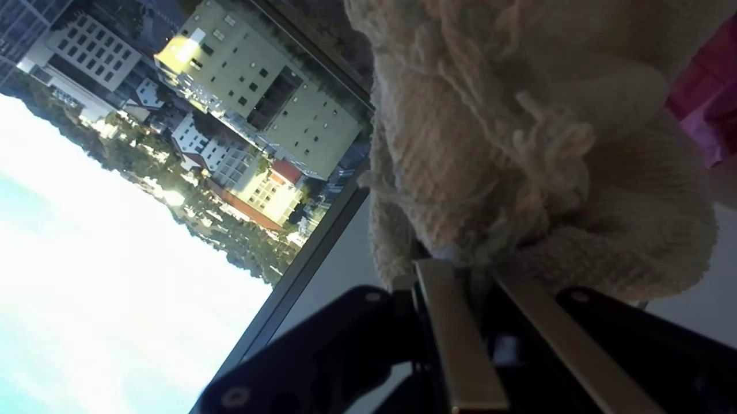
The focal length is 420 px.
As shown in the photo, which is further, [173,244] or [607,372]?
[173,244]

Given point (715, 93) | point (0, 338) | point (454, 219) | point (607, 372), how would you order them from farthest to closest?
point (0, 338) → point (715, 93) → point (454, 219) → point (607, 372)

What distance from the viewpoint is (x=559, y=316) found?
104 millimetres

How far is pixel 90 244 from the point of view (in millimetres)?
1427

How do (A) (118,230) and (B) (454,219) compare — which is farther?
(A) (118,230)

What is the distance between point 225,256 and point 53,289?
0.54m

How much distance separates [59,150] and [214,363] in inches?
35.27

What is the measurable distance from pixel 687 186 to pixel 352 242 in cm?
113.7

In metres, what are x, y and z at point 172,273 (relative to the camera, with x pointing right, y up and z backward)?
(-0.703, -0.228, -1.497)

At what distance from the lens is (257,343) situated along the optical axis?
1.38 metres

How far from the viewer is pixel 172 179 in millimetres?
1534

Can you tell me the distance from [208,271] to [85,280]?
15.17 inches

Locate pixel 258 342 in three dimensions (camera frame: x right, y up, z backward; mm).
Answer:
(-364, -435, -1375)

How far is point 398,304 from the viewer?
122 mm

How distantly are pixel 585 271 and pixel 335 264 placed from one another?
45.95 inches

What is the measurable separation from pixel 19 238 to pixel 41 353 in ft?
1.24

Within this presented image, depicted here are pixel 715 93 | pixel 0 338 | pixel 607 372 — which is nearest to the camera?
pixel 607 372

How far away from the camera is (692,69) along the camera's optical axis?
1.026ft

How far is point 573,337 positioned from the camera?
95mm

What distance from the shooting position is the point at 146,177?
150.9 cm

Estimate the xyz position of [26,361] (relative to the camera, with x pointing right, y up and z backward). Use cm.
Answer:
(-108.9, -48.5, -133.9)

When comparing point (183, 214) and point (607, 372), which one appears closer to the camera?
point (607, 372)

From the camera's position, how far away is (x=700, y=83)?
305mm
